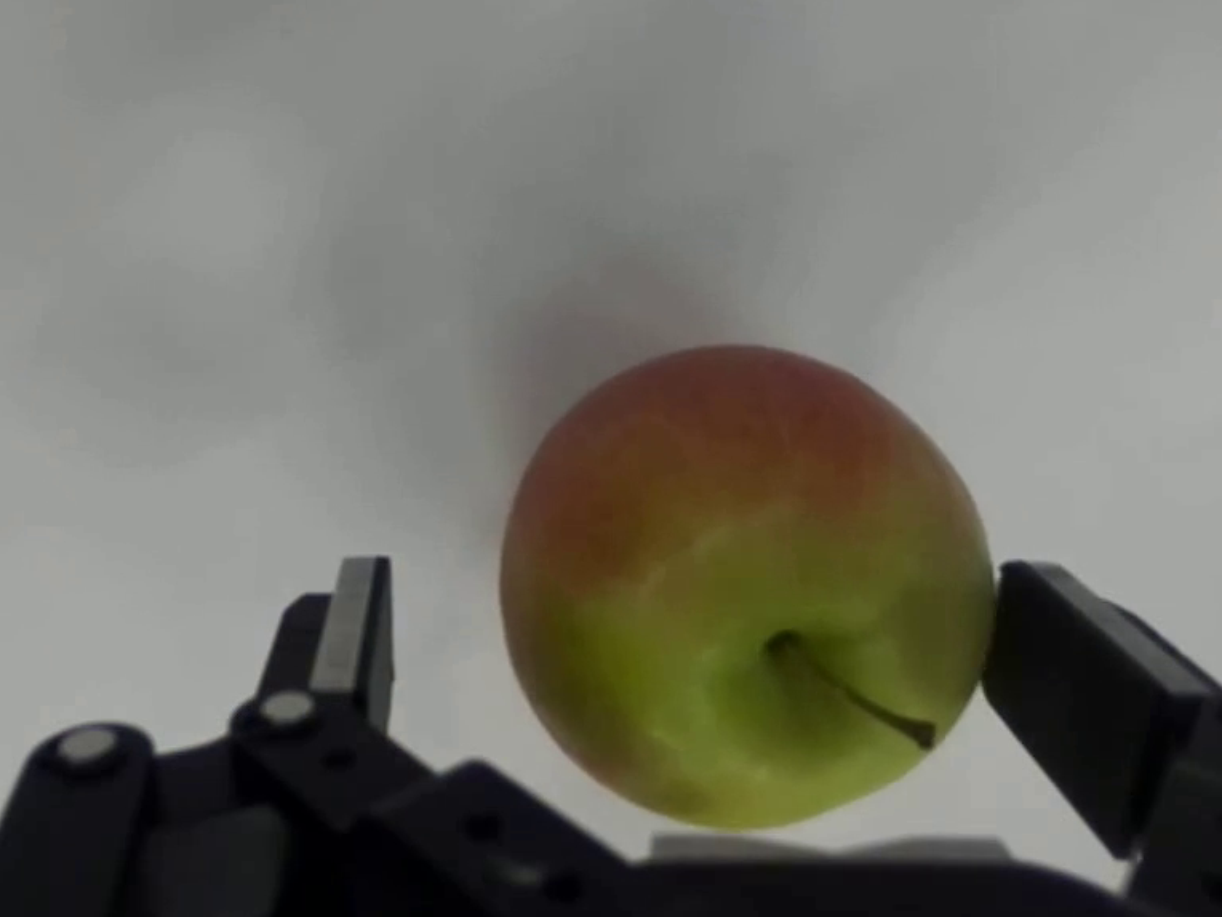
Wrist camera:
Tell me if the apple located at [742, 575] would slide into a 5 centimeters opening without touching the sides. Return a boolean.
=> False
